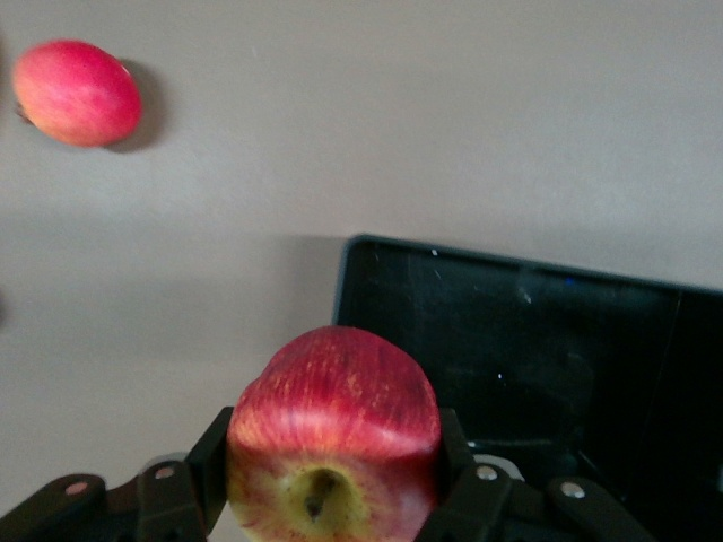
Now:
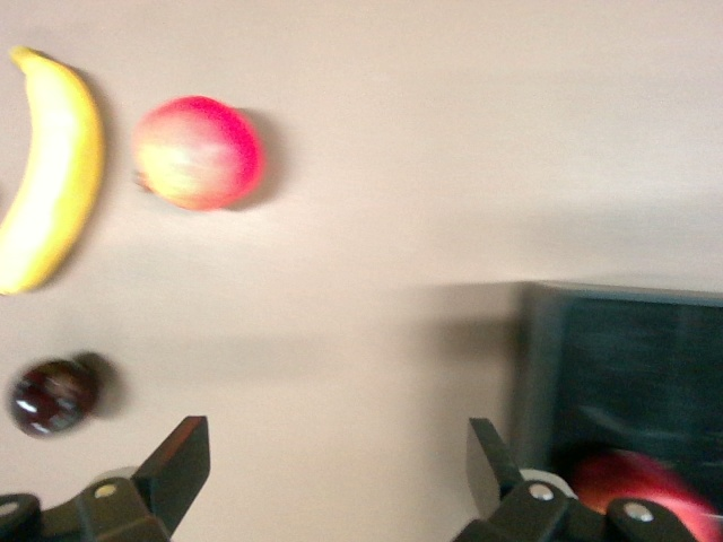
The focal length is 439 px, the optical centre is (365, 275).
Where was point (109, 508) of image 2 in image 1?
on the gripper
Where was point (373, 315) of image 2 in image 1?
[234, 254]
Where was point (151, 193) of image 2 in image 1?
[31, 124]
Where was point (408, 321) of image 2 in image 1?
[264, 261]
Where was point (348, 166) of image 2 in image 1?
[220, 123]
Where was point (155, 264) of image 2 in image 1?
[36, 193]
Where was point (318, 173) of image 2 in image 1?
[193, 126]
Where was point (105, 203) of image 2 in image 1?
out of view
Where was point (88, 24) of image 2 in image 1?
out of view
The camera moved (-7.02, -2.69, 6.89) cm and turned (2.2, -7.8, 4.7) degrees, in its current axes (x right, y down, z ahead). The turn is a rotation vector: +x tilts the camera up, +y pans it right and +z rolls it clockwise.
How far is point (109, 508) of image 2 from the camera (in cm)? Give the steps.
In image 1: it moves with the camera, so can't triangulate
Depth ≈ 9.7 cm
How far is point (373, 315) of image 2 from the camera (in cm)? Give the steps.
In image 1: (234, 254)
Lens distortion: small
Corrected for the turn = (234, 254) rotated by (-2.2, 7.8, -4.7) degrees = (296, 279)
Shift in x = 296 - 373 = -77 px
Pixels from centre = 296 - 365 = -69 px
Depth = (focal length × move right - pixels from centre × move ahead) / shift = (439 × (-7.02) - (-69) × 6.89) / (-77) = (-3081.78 - (-475.41)) / (-77) = -2606.37 / (-77) = 33.8 cm
